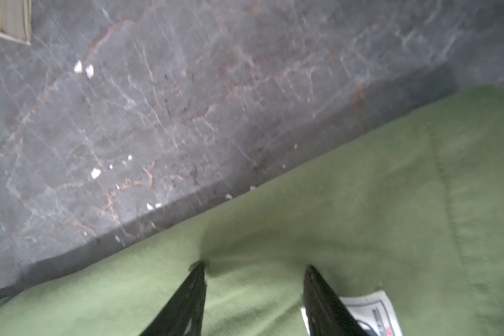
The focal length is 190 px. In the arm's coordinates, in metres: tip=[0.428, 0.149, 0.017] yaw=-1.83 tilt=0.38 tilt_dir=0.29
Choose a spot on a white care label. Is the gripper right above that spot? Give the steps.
White care label: at (374, 308)
Spot straight below the gripper: (254, 269)
Error right in the picture ≈ 0.058 m
Error up in the picture ≈ -0.012 m
Picture right, in the arm's axes = (cos(yaw), sin(yaw)) = (cos(-1.83), sin(-1.83)) = (-0.256, -0.967)
Picture up, in the arm's axes = (-sin(yaw), cos(yaw)) = (0.967, -0.256)
Move = error right × picture right + error up × picture up = 0.058 × (-0.256, -0.967) + (-0.012) × (0.967, -0.256) = (-0.026, -0.053) m
Goal = tip + move = (0.428, 0.149) + (-0.026, -0.053) = (0.402, 0.096) m
Distance to move = √((-0.026)² + (-0.053)²) = 0.059 m
Lined up (within 0.02 m)? 0.059 ≥ 0.02, so no
